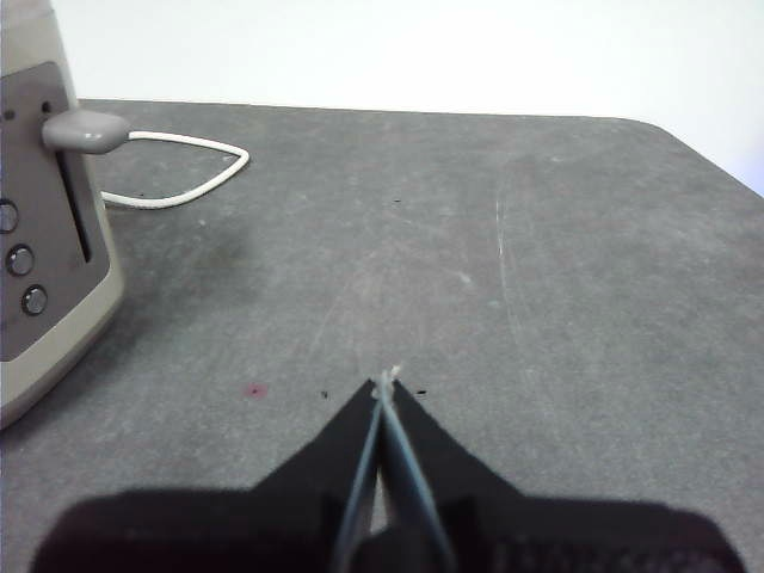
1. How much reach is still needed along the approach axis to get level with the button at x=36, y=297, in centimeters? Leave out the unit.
11.1
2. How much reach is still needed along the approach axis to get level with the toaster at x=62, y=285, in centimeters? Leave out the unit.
12.8
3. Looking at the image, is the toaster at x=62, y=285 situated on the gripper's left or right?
left
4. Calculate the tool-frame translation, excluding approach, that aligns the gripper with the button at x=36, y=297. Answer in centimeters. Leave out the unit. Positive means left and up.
16.0, -2.2
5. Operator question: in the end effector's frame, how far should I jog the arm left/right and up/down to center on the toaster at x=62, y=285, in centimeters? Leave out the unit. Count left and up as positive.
15.8, -2.2
